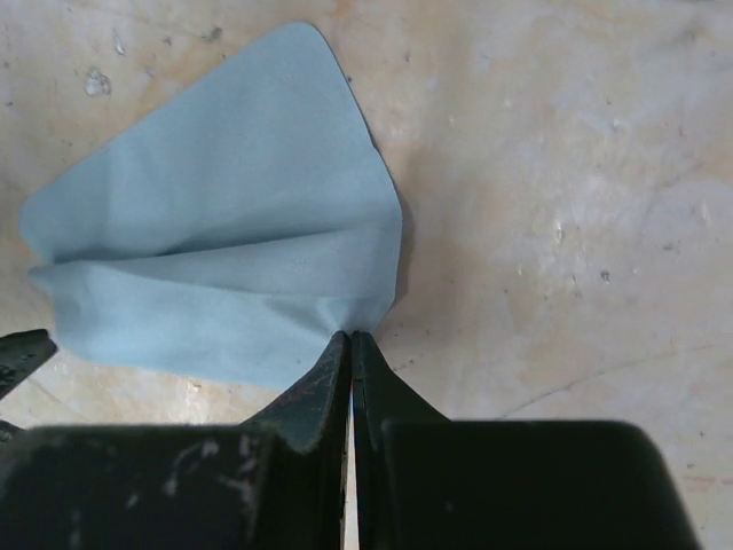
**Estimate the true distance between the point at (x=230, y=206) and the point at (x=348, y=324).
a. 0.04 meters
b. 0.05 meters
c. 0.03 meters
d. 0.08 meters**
b

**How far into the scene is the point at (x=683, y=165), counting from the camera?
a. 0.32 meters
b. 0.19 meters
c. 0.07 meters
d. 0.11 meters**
d

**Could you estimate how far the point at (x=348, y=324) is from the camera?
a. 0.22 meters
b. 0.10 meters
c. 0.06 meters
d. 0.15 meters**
d

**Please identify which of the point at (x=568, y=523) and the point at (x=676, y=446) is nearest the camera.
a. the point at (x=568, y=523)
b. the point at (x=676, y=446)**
a

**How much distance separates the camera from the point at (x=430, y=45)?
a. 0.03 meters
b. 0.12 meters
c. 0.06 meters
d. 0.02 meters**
b

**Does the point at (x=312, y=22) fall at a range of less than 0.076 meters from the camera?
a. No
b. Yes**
a

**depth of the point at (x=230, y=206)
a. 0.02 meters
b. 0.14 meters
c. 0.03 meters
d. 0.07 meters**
b

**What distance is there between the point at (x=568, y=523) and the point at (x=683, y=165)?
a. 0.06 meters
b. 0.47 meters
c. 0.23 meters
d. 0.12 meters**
d

